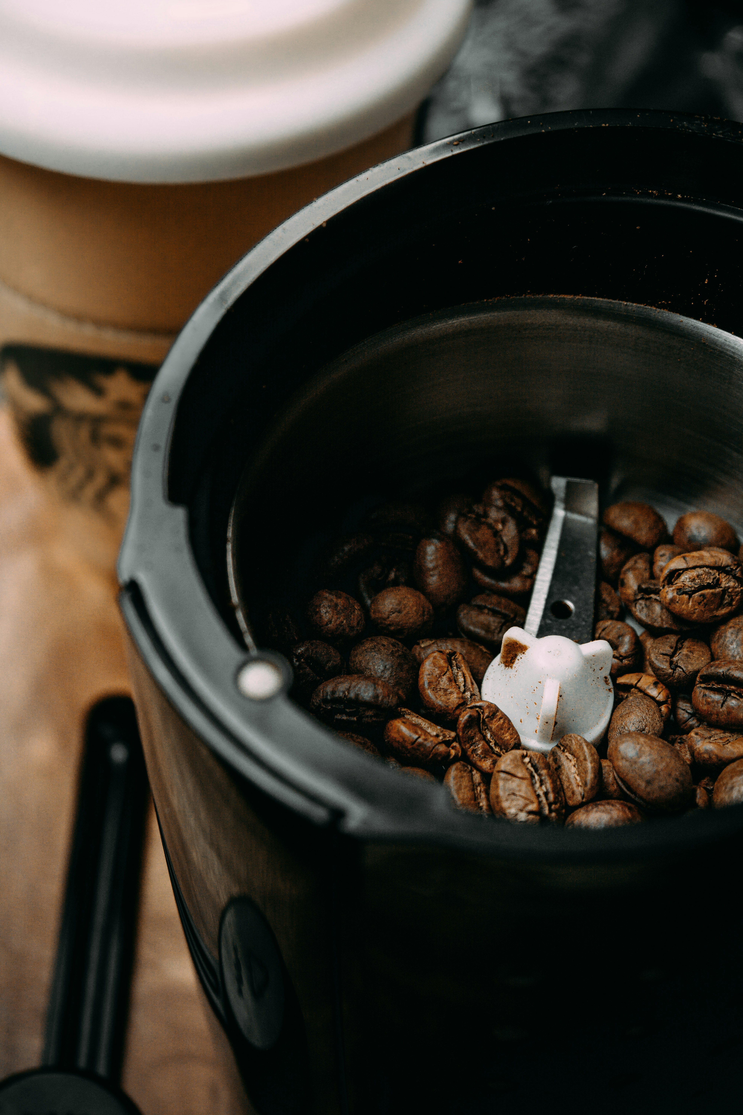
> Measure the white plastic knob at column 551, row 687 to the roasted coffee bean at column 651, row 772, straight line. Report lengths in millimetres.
16 mm
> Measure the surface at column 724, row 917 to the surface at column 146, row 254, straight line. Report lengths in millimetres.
145 mm
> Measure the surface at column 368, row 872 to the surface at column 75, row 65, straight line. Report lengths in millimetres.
134 mm
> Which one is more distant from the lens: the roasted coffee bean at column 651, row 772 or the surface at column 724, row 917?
the roasted coffee bean at column 651, row 772
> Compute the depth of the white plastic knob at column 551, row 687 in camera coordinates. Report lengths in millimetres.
178 mm
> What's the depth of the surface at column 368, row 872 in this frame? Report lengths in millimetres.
133 mm
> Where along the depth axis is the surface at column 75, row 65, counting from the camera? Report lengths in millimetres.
209 mm
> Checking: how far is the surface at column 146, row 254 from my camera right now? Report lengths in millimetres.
231 mm
